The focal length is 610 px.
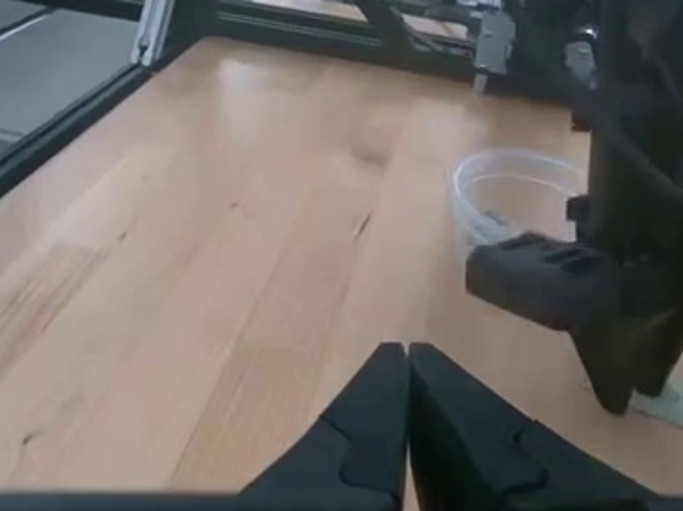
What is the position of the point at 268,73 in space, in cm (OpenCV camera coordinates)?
(-7.0, -17.5, 59.3)

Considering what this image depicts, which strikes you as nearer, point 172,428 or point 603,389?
point 172,428

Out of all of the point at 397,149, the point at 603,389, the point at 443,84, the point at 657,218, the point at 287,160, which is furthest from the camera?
the point at 443,84

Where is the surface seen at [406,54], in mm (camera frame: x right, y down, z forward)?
(67, -206, 631)

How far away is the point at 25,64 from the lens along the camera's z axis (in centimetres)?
257.6

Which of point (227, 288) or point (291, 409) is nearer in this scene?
point (291, 409)

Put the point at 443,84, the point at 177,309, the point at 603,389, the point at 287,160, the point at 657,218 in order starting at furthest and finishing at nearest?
1. the point at 443,84
2. the point at 287,160
3. the point at 177,309
4. the point at 603,389
5. the point at 657,218

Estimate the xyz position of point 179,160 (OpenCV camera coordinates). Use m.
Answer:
(-0.118, -0.069, 0.446)

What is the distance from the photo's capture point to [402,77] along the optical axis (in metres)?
0.62

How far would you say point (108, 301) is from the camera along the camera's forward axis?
0.33 meters

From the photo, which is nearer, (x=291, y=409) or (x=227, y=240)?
(x=291, y=409)

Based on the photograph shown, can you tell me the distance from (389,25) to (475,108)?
132 mm

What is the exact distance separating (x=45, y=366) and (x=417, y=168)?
0.30 meters

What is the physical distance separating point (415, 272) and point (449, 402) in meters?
0.29

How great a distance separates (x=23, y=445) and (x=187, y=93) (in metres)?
0.36

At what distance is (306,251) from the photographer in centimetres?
37.6

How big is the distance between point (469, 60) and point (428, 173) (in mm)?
214

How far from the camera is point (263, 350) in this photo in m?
0.31

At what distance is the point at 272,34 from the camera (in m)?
0.65

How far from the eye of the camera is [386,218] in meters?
0.41

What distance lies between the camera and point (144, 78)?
555 mm

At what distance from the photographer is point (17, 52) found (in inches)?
104.57

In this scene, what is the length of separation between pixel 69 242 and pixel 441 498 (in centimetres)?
33.1
